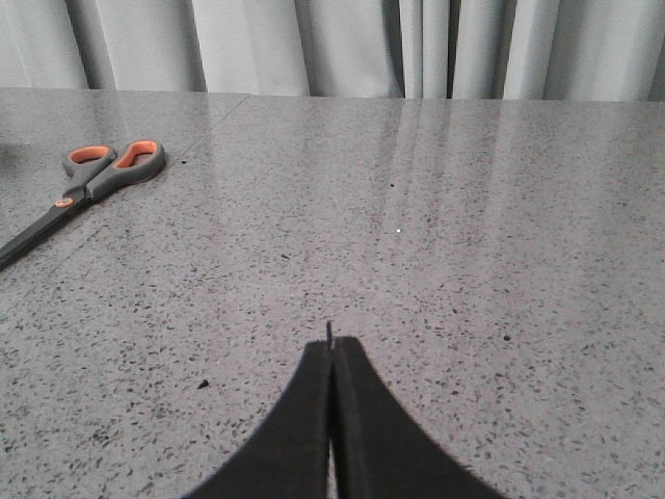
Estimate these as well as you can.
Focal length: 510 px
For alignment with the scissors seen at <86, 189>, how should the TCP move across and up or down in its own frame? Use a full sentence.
To center the scissors seen at <86, 189> on the tool axis, the gripper moves 172 mm to the left and 23 mm down.
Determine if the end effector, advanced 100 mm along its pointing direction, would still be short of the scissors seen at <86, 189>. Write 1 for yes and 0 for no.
1
